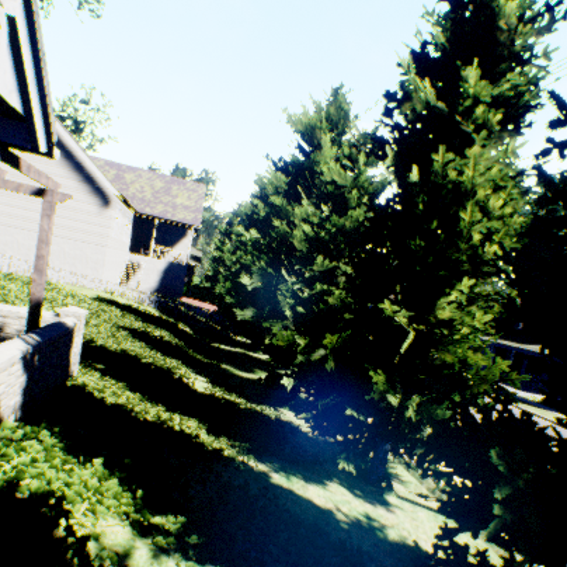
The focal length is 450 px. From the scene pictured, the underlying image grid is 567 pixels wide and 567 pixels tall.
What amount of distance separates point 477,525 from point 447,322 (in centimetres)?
445

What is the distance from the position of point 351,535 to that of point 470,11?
9104 mm

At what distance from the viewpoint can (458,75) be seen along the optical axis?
9164 mm

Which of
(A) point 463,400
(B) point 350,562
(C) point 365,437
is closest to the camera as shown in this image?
(A) point 463,400

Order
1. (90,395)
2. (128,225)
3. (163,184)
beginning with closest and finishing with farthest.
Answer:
(90,395)
(128,225)
(163,184)

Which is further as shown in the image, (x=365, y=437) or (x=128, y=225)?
(x=128, y=225)

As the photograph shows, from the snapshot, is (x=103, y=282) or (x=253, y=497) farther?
(x=103, y=282)

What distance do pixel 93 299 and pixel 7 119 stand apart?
1969cm

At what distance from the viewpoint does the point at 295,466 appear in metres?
8.76

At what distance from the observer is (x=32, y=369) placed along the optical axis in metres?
6.53

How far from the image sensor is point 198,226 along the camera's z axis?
39.9 meters

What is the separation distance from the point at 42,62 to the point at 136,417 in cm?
585

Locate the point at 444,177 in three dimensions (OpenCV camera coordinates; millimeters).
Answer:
(3167, -2008, 9113)

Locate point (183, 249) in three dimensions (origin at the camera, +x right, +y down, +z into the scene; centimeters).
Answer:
(-914, -284, 4230)

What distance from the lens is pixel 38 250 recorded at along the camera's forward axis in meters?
7.45

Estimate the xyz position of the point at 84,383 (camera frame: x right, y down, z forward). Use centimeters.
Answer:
(-442, 228, 991)

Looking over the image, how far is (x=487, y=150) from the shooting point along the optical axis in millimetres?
8214

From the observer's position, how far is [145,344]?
16.8 meters

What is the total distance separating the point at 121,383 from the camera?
10808 mm

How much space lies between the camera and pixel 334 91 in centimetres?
1962

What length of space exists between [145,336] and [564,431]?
19122 mm

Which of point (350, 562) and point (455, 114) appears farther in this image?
point (455, 114)

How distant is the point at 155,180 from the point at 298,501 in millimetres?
40223
